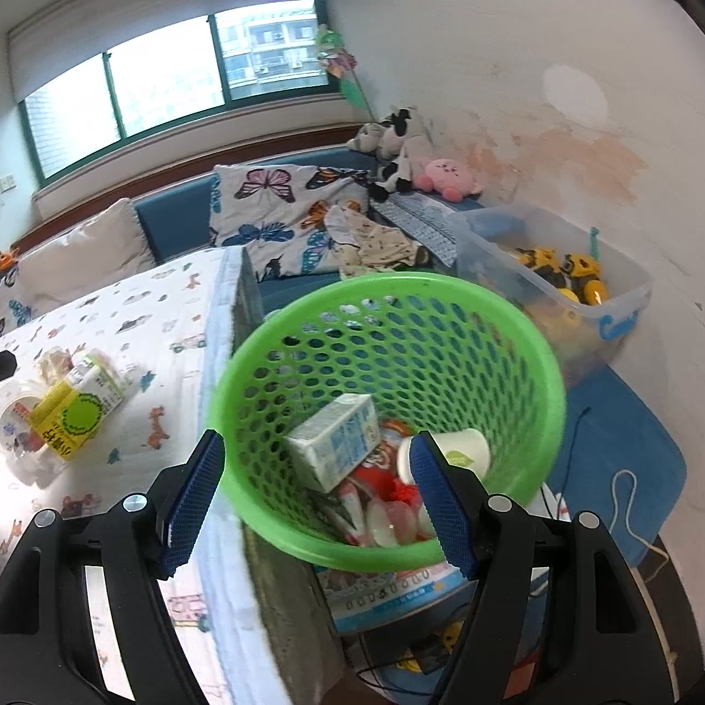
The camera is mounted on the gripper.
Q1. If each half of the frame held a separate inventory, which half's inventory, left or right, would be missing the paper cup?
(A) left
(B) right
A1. A

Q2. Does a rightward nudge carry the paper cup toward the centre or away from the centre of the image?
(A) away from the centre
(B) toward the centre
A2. A

